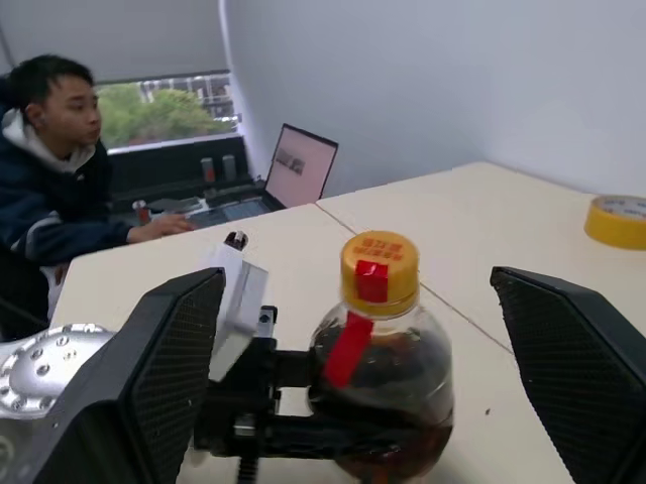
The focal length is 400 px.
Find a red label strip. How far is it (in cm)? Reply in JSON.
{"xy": [351, 349], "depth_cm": 15.9}
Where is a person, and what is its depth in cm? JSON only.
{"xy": [51, 170], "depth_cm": 96.2}
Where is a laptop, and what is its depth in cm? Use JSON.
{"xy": [288, 170], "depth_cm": 103.0}
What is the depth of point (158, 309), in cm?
7.3
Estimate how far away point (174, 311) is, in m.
0.073
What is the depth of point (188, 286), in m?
0.083
